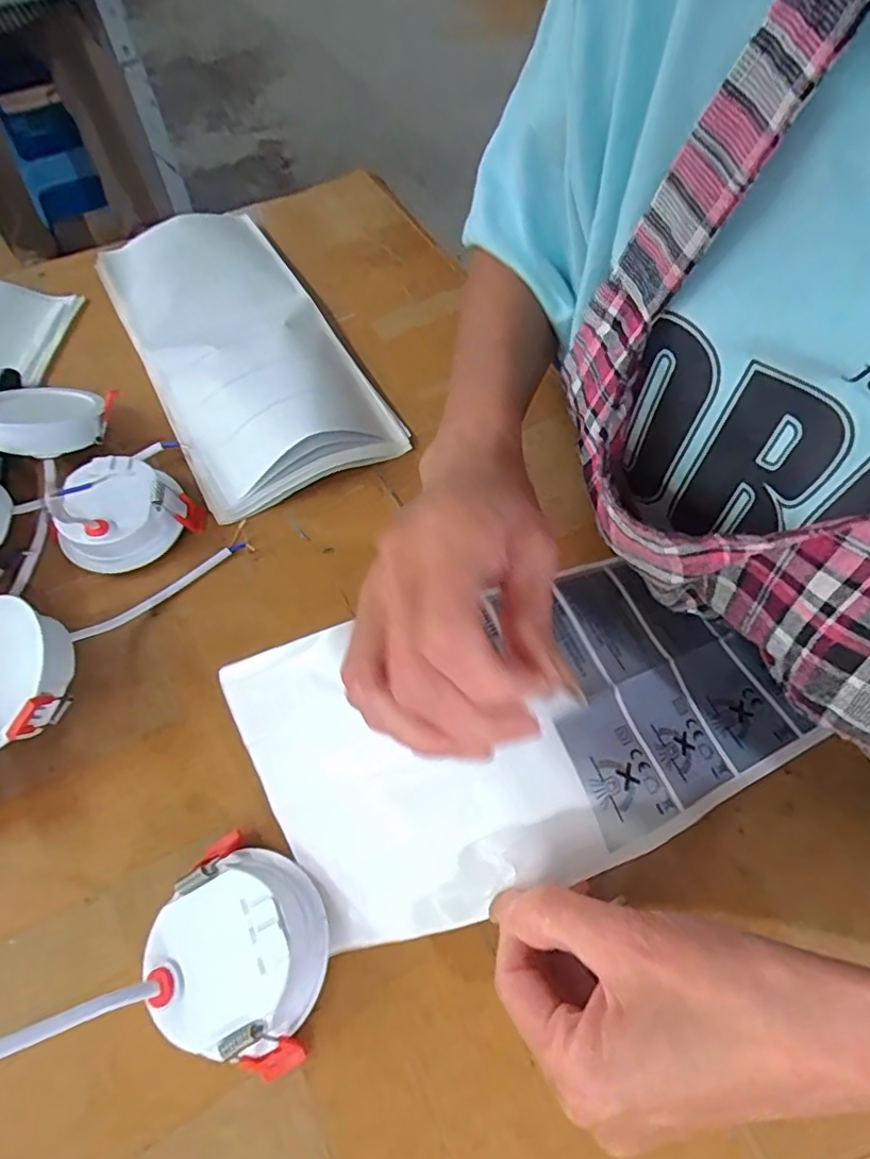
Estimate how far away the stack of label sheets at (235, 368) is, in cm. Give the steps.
Edges: (187, 213), (314, 484)
Real span: about 21.3 cm
Span in the image = sqrt((314 - 187)^2 + (484 - 213)^2) = 299 px
Focal length: about 600 px
Distance from the camera = focal length * real span / span in the image = 600 * 21.3 / 299 = 42.7 cm
